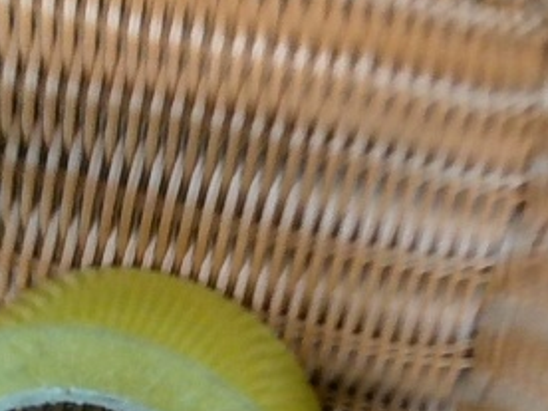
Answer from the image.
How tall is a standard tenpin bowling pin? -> A standard tenpin bowling pin is about 38 cm (15 inches) tall.
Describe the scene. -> A tan wicker surface, woven in tight rows, fills most of this slightly blurry close-up. At the bottom left is part of a rounded yellow-green object with a ridged edge, a paler inner ring and a dark centre.
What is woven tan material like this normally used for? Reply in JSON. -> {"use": "making baskets and furniture"}
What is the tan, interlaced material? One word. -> Wicker
I'd like the distance from the camera to pixel (x=173, y=376). -> ~6.5 inches
